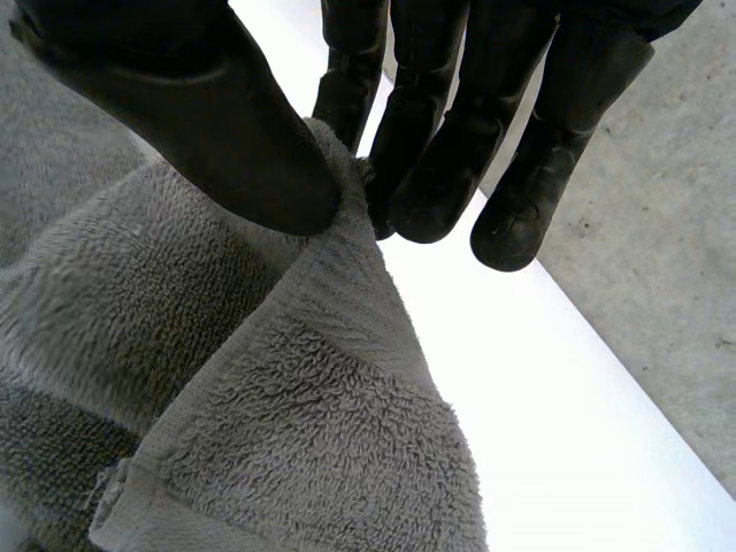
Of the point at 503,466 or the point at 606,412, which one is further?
the point at 606,412

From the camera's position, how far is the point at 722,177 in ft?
1.605

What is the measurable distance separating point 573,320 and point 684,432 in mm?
195

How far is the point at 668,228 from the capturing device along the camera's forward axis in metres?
0.527

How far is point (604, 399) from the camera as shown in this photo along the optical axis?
48.9 cm

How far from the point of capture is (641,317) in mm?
563

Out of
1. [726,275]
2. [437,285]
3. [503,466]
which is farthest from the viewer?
[726,275]

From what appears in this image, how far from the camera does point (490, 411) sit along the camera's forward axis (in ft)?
1.135

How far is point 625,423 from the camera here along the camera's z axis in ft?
1.590

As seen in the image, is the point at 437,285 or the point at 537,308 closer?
the point at 437,285

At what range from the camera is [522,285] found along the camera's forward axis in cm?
53.6

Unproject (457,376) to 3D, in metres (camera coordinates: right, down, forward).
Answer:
(0.072, 0.080, 0.348)

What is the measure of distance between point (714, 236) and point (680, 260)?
0.138 ft

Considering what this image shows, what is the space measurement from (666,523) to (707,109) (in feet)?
1.390

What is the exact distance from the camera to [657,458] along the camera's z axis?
1.588 feet

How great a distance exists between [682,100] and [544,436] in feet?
1.325

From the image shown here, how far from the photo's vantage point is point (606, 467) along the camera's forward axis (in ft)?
1.325

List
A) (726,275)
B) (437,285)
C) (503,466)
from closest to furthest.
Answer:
(503,466) → (437,285) → (726,275)

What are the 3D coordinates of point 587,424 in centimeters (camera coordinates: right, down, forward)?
(21.3, 14.6, 43.0)

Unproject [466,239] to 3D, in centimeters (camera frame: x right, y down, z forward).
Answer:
(11.7, -3.7, 52.1)

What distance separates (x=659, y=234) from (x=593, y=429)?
0.844 ft

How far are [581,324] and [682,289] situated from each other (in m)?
0.119

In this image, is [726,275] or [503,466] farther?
[726,275]
